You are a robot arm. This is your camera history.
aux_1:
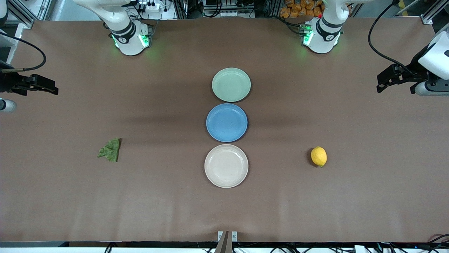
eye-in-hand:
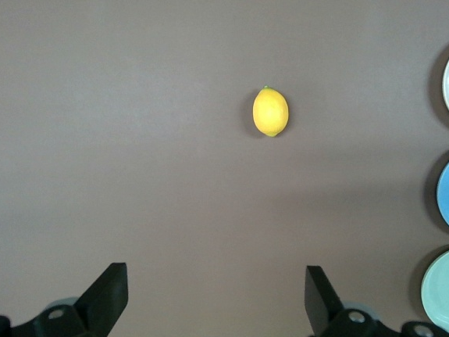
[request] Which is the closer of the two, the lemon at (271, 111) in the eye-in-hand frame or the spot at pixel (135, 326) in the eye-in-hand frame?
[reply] Of the lemon at (271, 111) in the eye-in-hand frame and the spot at pixel (135, 326) in the eye-in-hand frame, the one in front from the camera's view is the lemon at (271, 111) in the eye-in-hand frame.
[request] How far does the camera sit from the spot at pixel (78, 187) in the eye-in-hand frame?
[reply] The spot at pixel (78, 187) in the eye-in-hand frame lies at roughly 24.7 inches from the camera.
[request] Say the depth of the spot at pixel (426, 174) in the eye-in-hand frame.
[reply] The camera is separated from the spot at pixel (426, 174) in the eye-in-hand frame by 22.9 inches.
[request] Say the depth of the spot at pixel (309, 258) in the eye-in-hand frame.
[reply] The depth of the spot at pixel (309, 258) in the eye-in-hand frame is 24.3 inches.
